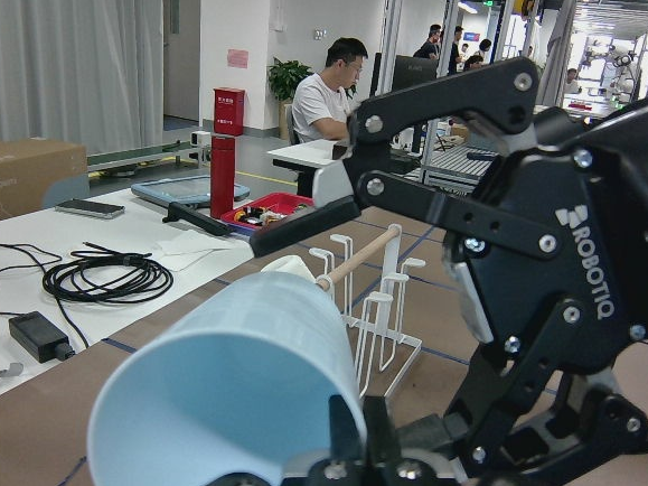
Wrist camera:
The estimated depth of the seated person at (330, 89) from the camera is 267 cm.
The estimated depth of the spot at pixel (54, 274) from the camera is 98 cm.
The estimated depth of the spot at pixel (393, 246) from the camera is 70 cm.
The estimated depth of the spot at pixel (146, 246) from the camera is 119 cm.
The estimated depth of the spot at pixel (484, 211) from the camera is 16 cm.
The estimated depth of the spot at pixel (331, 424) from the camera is 14 cm.
